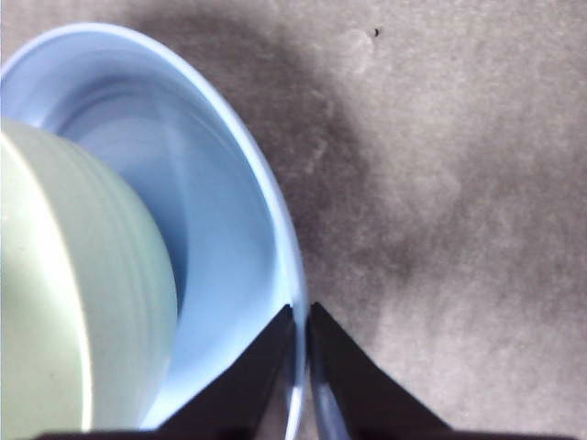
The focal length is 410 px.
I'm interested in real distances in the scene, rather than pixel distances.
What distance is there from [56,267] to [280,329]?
0.147 meters

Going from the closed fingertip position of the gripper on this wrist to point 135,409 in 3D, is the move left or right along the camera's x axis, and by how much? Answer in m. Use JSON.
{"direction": "left", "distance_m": 0.052}

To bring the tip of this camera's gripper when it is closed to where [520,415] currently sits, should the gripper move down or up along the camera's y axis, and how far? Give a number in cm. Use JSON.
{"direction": "down", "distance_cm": 2.8}

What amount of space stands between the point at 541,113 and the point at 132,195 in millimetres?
138

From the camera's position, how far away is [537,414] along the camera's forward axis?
11.9 centimetres

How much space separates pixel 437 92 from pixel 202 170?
98 millimetres

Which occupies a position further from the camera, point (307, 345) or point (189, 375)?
point (189, 375)

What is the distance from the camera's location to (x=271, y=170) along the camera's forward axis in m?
0.140

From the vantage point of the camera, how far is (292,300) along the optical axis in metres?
0.120

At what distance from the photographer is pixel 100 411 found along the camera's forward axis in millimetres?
112

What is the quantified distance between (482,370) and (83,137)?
0.199 meters

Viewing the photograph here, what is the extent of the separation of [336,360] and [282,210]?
62 mm

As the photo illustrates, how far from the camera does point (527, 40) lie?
11.4cm

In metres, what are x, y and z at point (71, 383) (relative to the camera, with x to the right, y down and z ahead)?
(-0.099, 0.071, 0.179)

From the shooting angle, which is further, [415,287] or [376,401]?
[415,287]

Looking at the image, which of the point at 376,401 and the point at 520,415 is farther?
the point at 520,415

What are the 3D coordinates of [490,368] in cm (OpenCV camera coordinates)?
(5.6, 4.5, 12.4)

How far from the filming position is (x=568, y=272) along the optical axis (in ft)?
0.371

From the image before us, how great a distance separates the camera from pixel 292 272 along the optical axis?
13.0cm

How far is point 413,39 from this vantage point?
127 millimetres

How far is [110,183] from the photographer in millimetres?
143

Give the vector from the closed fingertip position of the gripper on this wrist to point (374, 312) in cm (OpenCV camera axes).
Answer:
(2.4, 0.2, 1.5)

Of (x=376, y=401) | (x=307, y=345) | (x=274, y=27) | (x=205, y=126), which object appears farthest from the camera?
(x=205, y=126)

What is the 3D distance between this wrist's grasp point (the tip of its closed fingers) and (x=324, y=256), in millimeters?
28

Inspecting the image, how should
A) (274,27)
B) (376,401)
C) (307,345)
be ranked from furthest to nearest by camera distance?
(274,27)
(307,345)
(376,401)

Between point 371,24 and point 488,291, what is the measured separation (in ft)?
0.297

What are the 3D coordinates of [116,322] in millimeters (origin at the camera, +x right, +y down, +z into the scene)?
(-54, 30, 122)
